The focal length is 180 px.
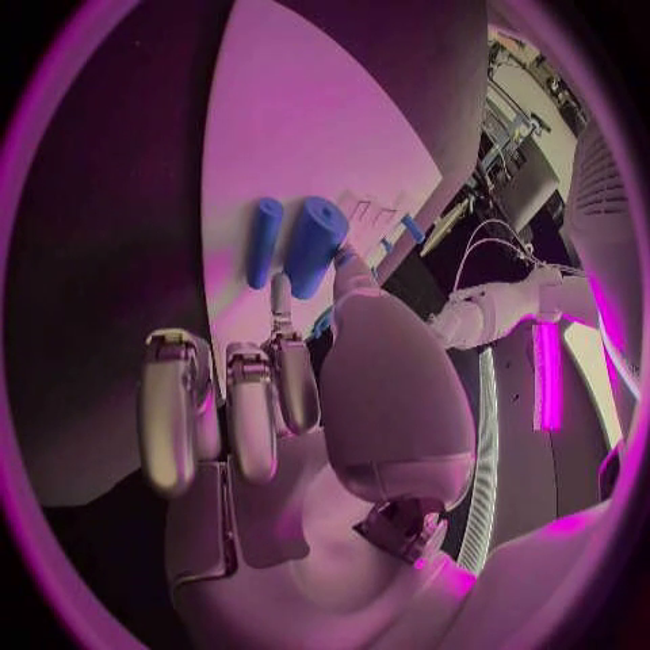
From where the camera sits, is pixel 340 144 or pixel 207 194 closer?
pixel 207 194

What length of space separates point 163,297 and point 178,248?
2.8 centimetres

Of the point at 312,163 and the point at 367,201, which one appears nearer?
the point at 312,163

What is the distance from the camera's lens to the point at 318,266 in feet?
0.392

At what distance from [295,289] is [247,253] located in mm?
42

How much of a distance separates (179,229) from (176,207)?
1.0cm

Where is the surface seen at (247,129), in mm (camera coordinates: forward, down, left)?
(55, -64, 30)

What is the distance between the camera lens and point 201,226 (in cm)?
7.5

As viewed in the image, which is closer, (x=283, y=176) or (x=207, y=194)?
(x=207, y=194)

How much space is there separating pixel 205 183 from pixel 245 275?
6.7cm

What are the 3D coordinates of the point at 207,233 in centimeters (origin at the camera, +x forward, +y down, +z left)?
(7.9, -3.7, 5.7)

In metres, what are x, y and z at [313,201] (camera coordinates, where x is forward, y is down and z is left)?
(0.106, -0.063, 0.004)

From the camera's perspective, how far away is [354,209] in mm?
134

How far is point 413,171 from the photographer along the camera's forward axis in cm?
17.1

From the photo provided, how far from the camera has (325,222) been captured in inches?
3.97

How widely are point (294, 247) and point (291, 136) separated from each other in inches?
2.28

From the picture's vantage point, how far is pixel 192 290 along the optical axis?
0.099m

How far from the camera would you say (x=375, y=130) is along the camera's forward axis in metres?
0.097

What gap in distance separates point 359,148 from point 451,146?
0.751 feet

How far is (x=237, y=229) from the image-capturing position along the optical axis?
0.091 m

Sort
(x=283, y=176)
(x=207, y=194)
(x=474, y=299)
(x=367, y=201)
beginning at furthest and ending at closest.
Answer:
(x=474, y=299)
(x=367, y=201)
(x=283, y=176)
(x=207, y=194)

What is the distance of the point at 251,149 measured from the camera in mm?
64

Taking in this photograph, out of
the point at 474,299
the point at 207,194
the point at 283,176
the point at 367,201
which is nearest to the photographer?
the point at 207,194
